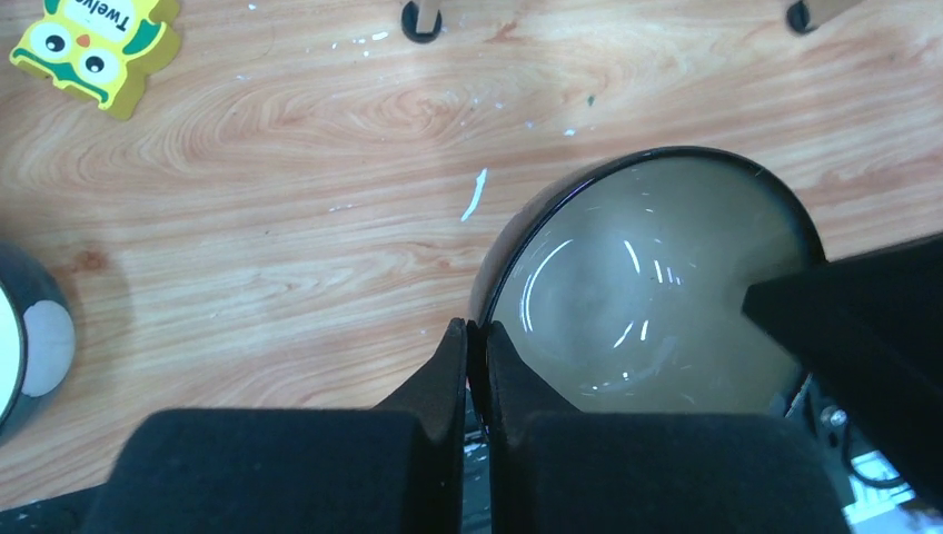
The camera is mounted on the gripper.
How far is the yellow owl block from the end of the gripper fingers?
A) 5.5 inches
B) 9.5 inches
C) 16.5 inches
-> B
